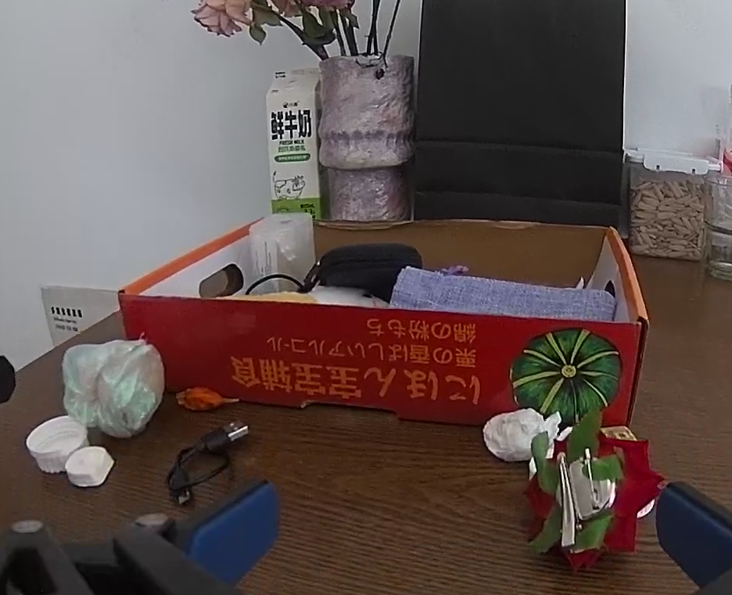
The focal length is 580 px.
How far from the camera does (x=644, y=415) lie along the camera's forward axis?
1.042 ft

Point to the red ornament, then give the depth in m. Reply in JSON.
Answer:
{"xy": [586, 496], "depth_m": 0.214}

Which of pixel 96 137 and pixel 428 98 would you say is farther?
pixel 96 137

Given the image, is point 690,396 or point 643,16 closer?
point 690,396

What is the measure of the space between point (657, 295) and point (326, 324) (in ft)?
1.173

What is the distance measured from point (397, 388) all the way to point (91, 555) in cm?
25.4

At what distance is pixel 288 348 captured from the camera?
0.340m

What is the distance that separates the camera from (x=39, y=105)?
1119 mm

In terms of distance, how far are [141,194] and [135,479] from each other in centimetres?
88.3

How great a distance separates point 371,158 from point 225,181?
35.0 centimetres

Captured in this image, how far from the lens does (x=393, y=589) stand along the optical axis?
214 millimetres

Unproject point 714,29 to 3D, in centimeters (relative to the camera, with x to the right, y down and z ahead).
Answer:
(43.7, -37.0, 60.9)

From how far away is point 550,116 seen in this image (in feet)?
2.104

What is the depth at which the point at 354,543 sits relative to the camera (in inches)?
9.60

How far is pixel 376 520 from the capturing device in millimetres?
256

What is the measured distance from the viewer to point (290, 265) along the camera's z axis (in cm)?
48.0

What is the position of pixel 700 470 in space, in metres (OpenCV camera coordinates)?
(0.175, 0.091, 0.261)

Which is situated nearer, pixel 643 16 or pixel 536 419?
pixel 536 419
